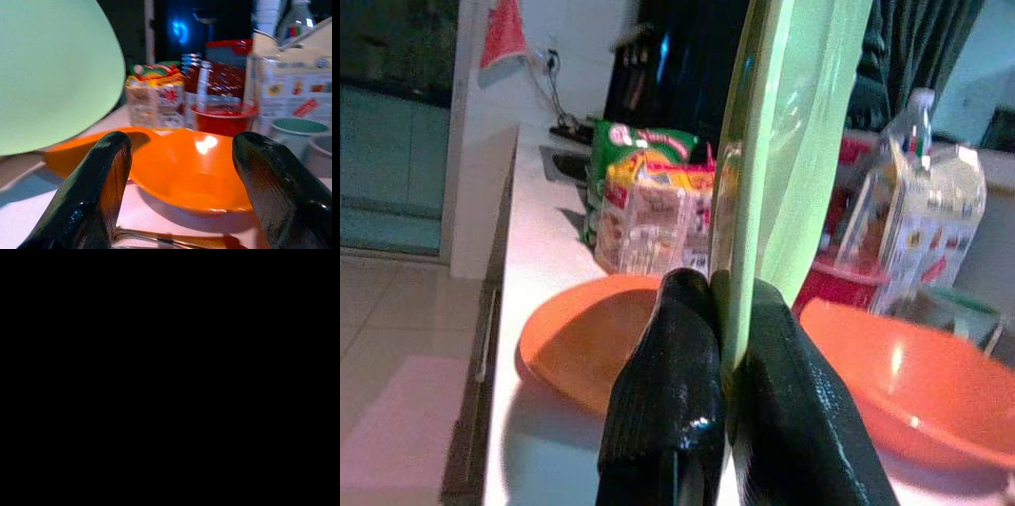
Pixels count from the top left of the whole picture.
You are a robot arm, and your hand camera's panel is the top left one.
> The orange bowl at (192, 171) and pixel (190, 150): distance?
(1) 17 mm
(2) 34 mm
(2) 34 mm
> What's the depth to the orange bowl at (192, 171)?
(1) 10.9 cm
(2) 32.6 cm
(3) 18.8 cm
(2) 32.6 cm
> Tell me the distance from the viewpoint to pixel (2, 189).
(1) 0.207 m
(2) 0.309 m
(2) 0.309 m
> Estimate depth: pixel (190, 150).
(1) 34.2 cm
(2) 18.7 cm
(1) 34.2 cm
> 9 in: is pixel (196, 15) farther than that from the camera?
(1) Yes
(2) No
(1) Yes
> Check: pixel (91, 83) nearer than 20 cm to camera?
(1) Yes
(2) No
(2) No
